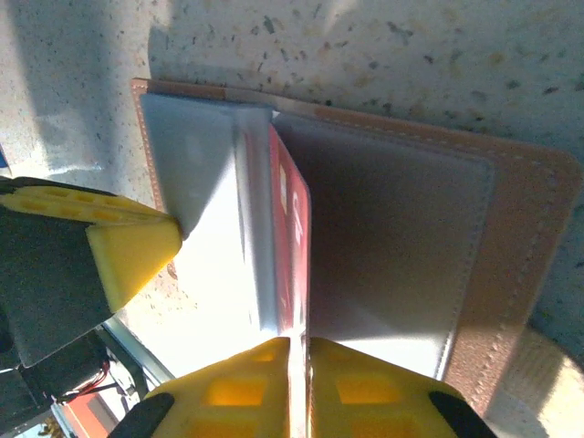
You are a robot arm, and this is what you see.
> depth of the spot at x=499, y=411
That's 3.8 in.
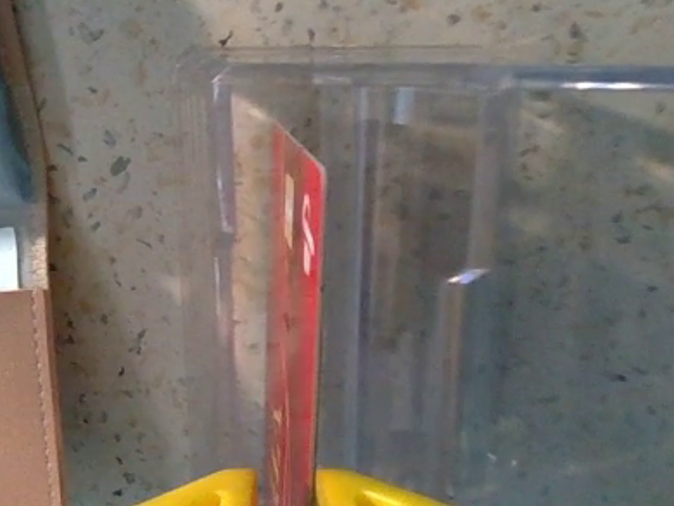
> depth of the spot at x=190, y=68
That's 5.2 in.
